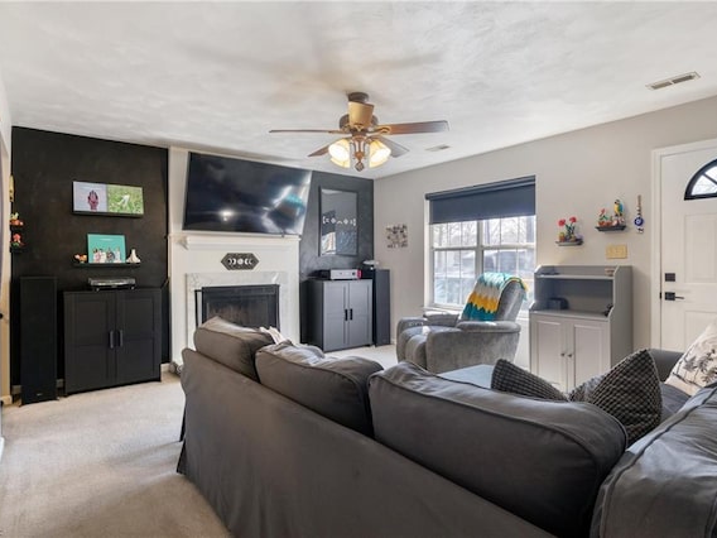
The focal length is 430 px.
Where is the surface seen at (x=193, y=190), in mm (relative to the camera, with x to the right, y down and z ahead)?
(-1822, -874, 4786)

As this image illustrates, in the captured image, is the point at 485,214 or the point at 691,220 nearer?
the point at 691,220

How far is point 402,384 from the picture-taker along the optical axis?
1.17 meters

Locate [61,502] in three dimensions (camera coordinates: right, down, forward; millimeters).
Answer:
(-1498, 1174, 2186)

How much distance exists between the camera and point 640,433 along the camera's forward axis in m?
1.10

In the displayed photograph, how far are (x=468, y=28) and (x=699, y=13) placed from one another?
116 cm

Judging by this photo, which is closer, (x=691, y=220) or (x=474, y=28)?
(x=474, y=28)

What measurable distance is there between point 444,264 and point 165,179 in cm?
356

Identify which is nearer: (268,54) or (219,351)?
(219,351)

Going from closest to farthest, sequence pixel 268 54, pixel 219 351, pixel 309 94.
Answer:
pixel 219 351 → pixel 268 54 → pixel 309 94

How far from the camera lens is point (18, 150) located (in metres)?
4.04

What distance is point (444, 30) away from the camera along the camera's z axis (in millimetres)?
2373

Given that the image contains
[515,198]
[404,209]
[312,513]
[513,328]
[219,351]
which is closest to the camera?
[312,513]

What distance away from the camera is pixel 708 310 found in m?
3.35

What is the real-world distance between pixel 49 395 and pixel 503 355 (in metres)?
4.11

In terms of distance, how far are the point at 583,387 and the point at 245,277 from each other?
4.37 meters

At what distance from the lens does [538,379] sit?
118 cm

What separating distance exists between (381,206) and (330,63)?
3.77m

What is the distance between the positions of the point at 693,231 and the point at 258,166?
173 inches

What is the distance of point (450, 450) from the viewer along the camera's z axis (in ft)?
3.21

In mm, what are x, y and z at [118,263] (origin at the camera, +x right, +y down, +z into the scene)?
(-2486, -59, 4480)

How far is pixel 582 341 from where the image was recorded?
12.3 feet

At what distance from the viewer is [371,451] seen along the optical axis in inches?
43.3
